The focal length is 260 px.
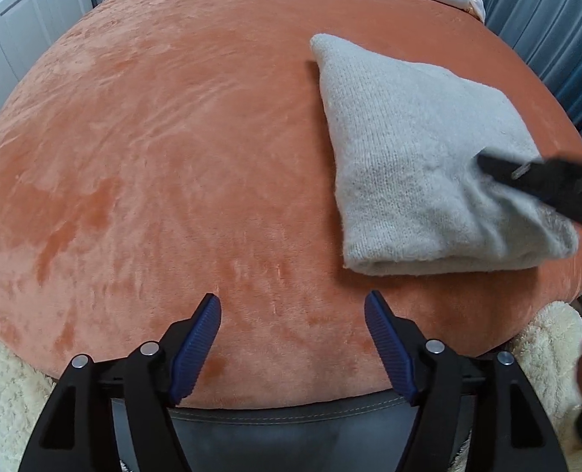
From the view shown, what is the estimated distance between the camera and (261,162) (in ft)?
0.71

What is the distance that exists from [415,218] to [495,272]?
14.5 cm

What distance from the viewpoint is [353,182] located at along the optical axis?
168mm

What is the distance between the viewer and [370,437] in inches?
5.66

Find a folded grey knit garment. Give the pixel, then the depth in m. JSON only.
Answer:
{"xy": [416, 162], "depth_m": 0.157}

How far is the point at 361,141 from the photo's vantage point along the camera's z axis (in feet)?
0.56

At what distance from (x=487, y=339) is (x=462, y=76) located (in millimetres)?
466

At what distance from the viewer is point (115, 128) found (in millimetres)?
219

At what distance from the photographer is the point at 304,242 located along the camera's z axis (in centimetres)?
19.4

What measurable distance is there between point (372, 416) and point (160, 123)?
1.054 ft

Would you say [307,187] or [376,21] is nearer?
[307,187]

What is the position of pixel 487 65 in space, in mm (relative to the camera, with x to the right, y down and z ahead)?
(519, -442, 430)

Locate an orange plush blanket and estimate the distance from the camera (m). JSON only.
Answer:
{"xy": [164, 153], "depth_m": 0.212}

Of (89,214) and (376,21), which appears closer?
(89,214)

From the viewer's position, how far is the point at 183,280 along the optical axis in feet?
0.57

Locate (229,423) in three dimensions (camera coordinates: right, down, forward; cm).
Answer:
(-4.2, 12.8, 14.1)

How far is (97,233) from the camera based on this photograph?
17.5 cm

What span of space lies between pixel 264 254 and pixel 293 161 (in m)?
0.09

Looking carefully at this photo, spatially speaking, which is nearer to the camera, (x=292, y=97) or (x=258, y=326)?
(x=258, y=326)
